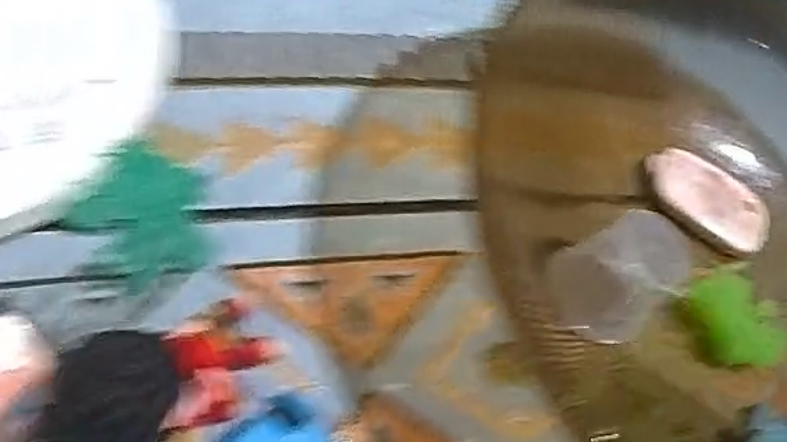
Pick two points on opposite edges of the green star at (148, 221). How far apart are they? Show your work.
Actual span ≈ 4.6 cm
Opposite edges: (102, 272), (197, 168)
Span in pixels = √((197 − 102)² + (272 − 168)²) = 141 px
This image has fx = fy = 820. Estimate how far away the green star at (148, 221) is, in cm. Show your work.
Depth = focal length × actual span / span in pixels = 820 × 4.6 / 141 = 26.8 cm
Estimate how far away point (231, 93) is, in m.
0.293
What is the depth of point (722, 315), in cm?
30.5
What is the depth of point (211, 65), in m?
0.296
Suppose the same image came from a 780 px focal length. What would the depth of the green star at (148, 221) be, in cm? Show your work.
Depth = focal length × actual span / span in pixels = 780 × 4.6 / 141 = 25.4 cm
